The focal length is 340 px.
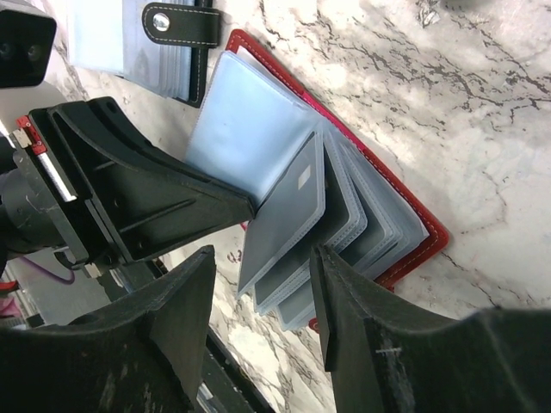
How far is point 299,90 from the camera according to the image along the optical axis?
17.8cm

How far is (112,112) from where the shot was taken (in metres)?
0.212

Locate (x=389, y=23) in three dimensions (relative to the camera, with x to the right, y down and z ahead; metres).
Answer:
(0.048, -0.081, 0.146)

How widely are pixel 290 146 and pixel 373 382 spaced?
142 millimetres

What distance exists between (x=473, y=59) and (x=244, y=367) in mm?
266

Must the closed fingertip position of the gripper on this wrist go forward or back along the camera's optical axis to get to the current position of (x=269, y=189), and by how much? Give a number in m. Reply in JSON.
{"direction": "forward", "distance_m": 0.057}

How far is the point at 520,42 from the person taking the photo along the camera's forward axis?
4.70 inches

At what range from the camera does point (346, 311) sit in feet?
0.280

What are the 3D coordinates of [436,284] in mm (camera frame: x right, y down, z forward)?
(76, 36, 161)

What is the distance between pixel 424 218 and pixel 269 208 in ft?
0.276

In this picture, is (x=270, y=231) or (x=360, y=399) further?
(x=270, y=231)

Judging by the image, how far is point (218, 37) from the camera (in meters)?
0.204

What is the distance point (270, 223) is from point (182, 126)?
123 millimetres

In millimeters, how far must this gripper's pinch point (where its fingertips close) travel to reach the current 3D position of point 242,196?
68

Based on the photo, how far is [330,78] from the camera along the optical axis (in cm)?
17.0

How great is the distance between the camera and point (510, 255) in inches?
5.42

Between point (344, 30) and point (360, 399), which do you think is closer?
point (360, 399)

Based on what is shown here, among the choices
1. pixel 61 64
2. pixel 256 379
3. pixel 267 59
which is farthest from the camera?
pixel 61 64

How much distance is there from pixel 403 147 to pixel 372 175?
0.061ft

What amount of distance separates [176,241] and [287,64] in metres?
0.124

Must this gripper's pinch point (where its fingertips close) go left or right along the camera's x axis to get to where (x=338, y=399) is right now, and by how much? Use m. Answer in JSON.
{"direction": "right", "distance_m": 0.024}

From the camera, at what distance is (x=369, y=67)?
6.13 inches

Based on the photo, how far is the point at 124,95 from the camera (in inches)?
11.84

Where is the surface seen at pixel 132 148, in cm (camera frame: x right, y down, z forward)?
(-9.1, -3.8, 20.9)

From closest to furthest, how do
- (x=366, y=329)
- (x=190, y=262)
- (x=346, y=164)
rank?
(x=366, y=329) < (x=190, y=262) < (x=346, y=164)

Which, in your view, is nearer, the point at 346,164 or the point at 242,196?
the point at 346,164

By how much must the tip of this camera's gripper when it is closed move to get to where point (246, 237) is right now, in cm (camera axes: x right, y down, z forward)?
(-1.4, -0.1, 6.3)
